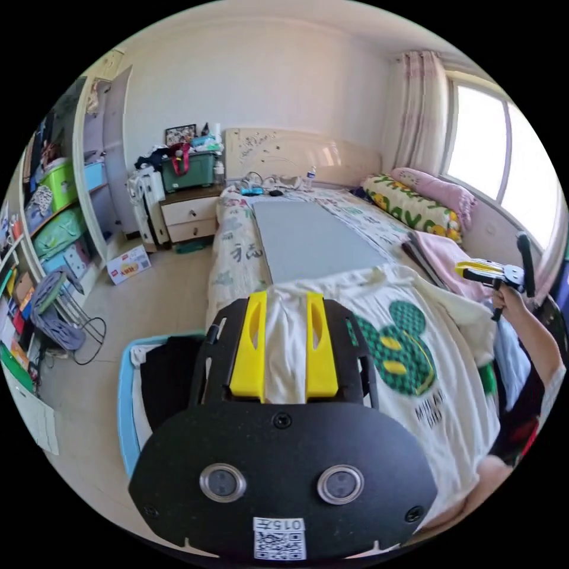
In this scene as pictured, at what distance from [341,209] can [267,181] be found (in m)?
0.70

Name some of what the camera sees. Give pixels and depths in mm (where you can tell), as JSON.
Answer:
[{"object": "cream T-shirt", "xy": [415, 355], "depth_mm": 288}, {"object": "blue-rimmed basket", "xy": [125, 403]}, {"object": "pale curved headboard", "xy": [302, 157], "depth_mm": 1514}, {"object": "cluttered nightstand", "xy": [186, 210], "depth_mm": 1131}]

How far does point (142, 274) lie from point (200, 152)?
1.15 m

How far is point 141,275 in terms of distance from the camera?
42.89 inches

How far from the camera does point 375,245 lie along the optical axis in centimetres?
67.7

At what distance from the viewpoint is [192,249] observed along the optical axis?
1358 millimetres

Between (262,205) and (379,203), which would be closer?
(262,205)

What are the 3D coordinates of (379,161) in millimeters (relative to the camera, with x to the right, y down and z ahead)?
(1279, -1775, 1689)

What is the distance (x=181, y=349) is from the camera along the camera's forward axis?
17.36 inches

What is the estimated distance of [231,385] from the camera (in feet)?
0.20

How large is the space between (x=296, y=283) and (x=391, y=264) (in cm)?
37.7

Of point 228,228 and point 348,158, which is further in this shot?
point 348,158

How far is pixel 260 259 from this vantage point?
1.765 ft

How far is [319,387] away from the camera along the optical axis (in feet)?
0.20

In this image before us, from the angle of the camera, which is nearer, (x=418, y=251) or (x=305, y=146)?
(x=418, y=251)

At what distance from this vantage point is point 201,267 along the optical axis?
1220mm

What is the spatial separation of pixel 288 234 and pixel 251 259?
217 mm

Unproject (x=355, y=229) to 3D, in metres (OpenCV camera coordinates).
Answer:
(0.360, -0.318, 0.802)
